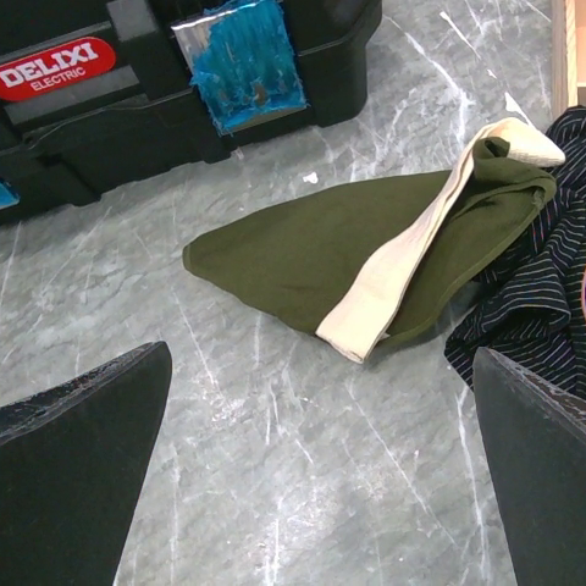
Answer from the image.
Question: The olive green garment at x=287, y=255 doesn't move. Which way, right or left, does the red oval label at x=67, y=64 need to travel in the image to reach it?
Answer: Right.

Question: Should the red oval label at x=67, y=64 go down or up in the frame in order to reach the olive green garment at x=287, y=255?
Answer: Down.

